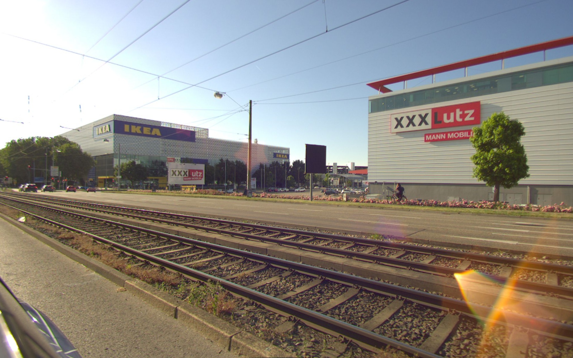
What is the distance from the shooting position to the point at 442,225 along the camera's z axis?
12113mm

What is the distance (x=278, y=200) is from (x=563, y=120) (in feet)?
174

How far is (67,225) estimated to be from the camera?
480 inches

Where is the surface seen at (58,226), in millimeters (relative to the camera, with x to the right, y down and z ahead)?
(-8461, 1790, 11272)

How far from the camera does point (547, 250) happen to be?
7.56 metres

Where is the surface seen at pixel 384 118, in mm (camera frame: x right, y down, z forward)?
(24898, -14160, 72616)

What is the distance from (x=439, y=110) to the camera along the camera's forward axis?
208 ft

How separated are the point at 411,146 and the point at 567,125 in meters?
25.8

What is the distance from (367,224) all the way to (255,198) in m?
24.4

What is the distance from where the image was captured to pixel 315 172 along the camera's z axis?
2858 cm

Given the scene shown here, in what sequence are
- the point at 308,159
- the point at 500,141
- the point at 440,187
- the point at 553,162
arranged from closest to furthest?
1. the point at 500,141
2. the point at 308,159
3. the point at 553,162
4. the point at 440,187

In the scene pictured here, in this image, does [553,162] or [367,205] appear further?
[553,162]

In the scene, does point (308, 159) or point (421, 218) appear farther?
point (308, 159)

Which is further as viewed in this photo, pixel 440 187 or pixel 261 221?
pixel 440 187

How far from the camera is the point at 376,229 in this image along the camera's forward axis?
35.3 ft

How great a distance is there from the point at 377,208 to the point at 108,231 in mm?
17614

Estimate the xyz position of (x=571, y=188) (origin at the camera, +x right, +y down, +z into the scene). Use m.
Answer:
(48.66, 1.63, 50.14)

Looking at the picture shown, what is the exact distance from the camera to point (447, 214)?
1854cm

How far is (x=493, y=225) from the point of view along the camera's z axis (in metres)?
12.0

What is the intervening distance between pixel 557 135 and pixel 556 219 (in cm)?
5016

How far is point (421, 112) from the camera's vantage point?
6619 centimetres

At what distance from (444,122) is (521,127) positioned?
45599 mm

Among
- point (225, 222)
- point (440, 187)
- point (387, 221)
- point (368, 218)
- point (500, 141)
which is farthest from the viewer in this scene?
point (440, 187)
